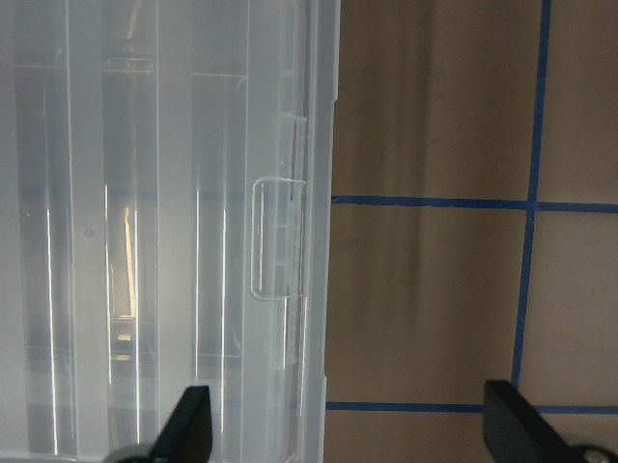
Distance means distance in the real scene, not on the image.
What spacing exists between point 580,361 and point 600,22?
37.8cm

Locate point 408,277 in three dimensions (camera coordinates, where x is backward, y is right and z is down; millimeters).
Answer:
(-506, 110, 52)

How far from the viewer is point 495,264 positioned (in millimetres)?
506

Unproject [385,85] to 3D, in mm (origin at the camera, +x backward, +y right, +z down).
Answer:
(-481, 80, -157)

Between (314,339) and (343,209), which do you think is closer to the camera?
(314,339)

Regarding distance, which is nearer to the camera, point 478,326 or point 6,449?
point 6,449

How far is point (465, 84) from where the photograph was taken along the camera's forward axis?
48.2 cm

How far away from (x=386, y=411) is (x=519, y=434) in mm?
435

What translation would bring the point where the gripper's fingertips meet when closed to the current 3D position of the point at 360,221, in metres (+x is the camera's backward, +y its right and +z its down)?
(-0.337, 0.043, -0.069)

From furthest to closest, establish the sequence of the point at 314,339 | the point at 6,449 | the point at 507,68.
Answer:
the point at 507,68 → the point at 6,449 → the point at 314,339

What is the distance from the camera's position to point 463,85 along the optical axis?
482 millimetres

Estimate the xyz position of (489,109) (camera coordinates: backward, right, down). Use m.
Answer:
(-0.486, 0.193, -0.132)

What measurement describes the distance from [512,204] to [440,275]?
111 mm

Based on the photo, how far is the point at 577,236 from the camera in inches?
19.83

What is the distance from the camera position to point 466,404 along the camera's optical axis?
525mm

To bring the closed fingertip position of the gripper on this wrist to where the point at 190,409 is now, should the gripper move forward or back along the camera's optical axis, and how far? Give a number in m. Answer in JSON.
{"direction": "back", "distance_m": 0.032}

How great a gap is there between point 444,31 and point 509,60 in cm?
7.7

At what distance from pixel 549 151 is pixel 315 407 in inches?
14.57

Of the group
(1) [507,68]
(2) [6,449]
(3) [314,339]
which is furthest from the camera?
(1) [507,68]

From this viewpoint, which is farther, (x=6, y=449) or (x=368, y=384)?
(x=368, y=384)

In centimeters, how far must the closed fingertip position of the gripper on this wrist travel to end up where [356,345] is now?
36.4

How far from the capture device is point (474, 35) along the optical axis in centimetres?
47.6

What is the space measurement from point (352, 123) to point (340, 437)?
0.360m

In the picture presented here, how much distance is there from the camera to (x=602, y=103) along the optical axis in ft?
1.597

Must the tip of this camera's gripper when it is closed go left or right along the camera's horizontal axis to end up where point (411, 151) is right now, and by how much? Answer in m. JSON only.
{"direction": "right", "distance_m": 0.098}

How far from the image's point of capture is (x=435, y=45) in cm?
47.7

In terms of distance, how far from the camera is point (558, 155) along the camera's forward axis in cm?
49.3
